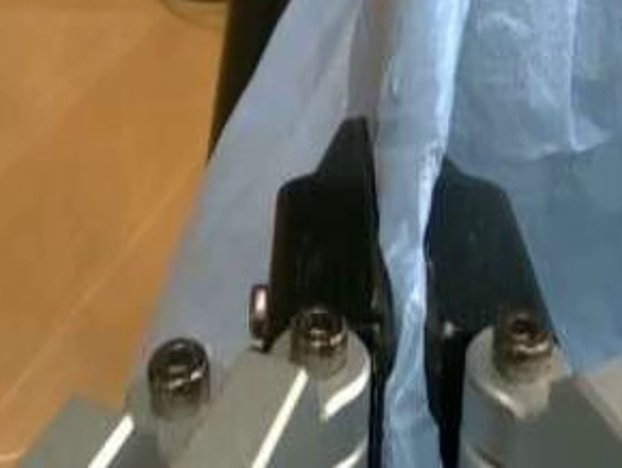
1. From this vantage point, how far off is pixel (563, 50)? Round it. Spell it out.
thirteen centimetres
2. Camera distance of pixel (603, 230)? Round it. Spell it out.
fifteen centimetres
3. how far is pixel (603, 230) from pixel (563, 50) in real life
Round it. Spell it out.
three centimetres
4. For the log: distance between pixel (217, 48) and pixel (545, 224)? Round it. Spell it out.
seventy-one centimetres
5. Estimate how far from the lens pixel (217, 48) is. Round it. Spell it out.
eighty-two centimetres
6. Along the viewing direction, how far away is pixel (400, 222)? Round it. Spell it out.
ten centimetres
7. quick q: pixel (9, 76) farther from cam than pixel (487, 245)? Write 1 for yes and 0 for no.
1
